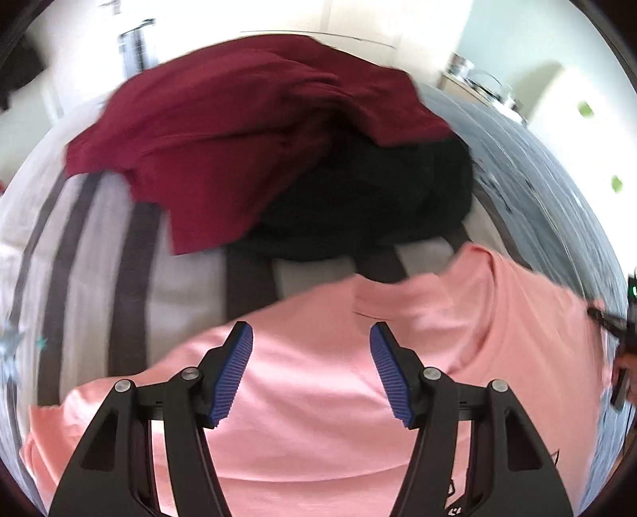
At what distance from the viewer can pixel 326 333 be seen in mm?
179

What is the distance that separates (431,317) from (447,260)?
0.08m

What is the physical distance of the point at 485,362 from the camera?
0.18m

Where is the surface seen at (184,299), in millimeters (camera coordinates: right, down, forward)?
(-107, 32, 187)

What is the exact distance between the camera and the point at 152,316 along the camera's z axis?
174 mm

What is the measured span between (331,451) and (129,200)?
0.33 m

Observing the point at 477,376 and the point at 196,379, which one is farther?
the point at 477,376

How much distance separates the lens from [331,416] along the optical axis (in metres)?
0.15

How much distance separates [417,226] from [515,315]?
161mm

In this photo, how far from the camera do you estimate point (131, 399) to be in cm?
5.4

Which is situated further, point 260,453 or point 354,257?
point 354,257

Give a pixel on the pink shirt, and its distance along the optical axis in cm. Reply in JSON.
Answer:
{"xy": [327, 397], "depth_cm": 15.8}

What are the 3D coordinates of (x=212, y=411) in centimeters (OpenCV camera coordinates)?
(-3.0, 4.6, 6.1)

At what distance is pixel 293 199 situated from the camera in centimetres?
21.1

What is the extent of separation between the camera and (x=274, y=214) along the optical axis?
20.8 centimetres

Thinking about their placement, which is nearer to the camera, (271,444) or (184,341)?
(271,444)

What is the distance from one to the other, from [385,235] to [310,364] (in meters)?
0.14

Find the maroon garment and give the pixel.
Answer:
(238,131)

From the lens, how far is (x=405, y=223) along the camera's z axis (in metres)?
0.24
